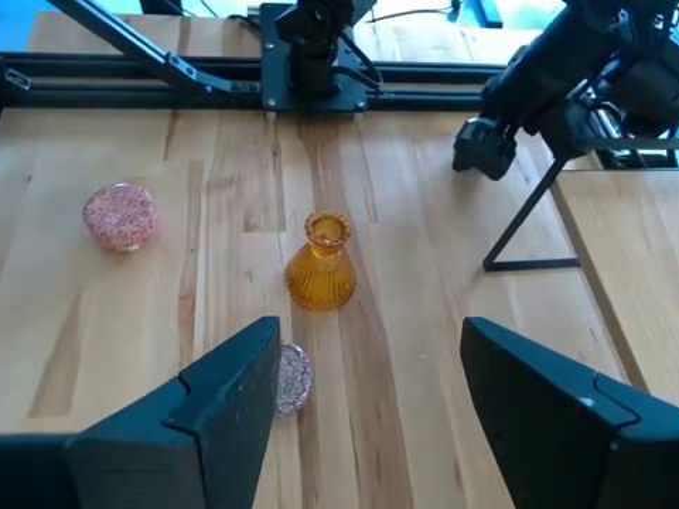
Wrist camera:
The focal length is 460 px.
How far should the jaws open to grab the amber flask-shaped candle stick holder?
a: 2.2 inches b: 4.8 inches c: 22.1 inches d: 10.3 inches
a

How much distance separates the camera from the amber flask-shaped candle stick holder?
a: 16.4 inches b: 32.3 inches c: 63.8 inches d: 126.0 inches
a

